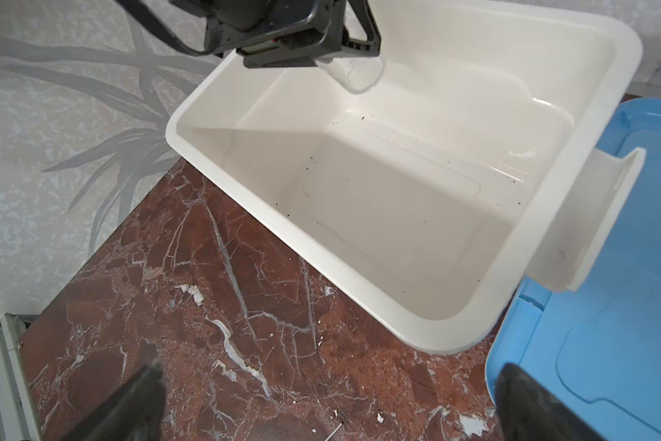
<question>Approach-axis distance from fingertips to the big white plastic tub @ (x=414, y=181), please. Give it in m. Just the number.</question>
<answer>0.298</answer>
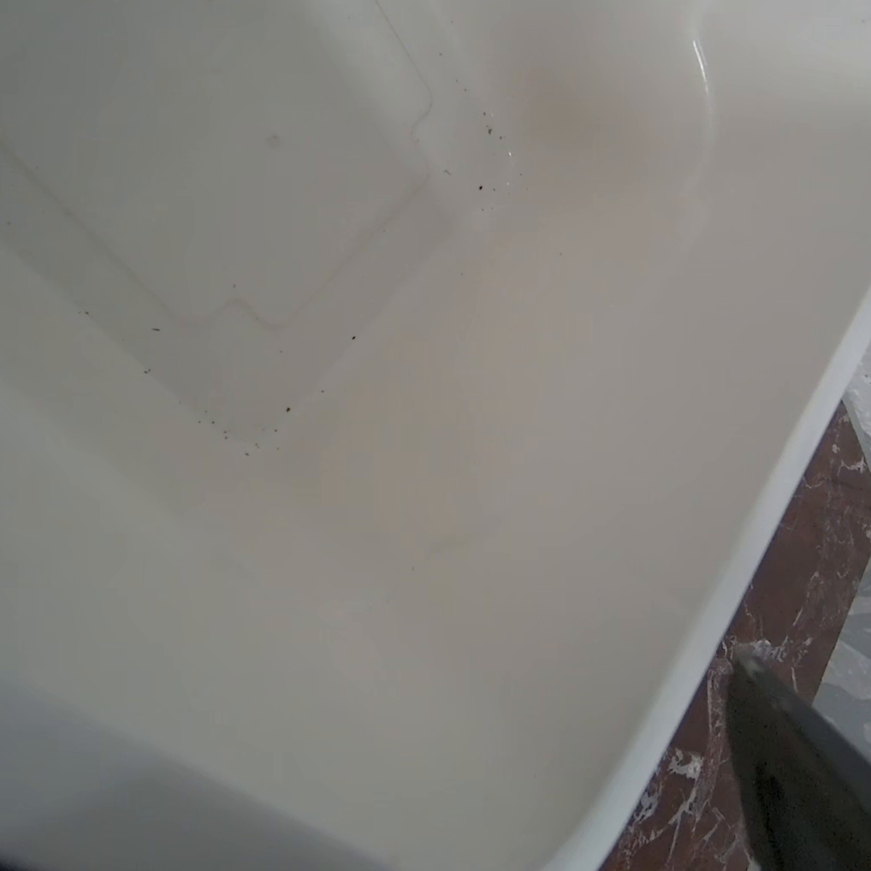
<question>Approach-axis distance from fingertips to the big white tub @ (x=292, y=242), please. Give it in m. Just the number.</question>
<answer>0.159</answer>
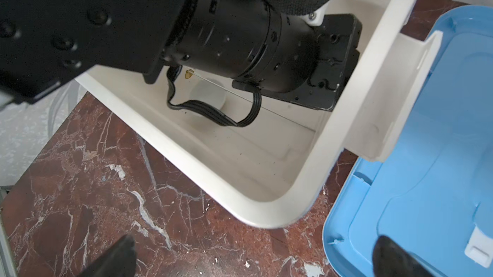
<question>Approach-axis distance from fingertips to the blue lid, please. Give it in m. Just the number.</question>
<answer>0.125</answer>
